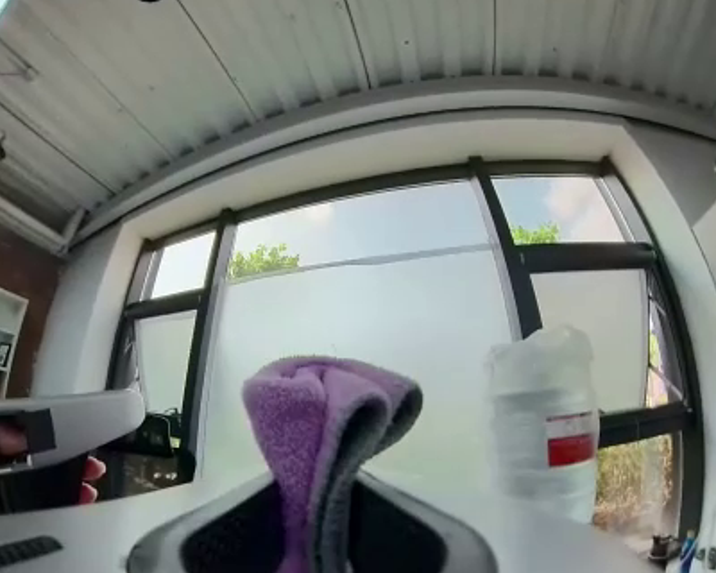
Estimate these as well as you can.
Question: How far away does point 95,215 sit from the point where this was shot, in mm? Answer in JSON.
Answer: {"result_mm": 1837}

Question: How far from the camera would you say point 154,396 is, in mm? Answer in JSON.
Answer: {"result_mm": 1413}

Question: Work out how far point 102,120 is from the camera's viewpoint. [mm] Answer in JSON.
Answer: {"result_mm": 1265}

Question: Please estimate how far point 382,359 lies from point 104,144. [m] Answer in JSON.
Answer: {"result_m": 2.420}

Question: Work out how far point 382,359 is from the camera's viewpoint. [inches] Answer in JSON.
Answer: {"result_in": 48.4}

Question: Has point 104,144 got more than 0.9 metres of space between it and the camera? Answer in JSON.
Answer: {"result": true}

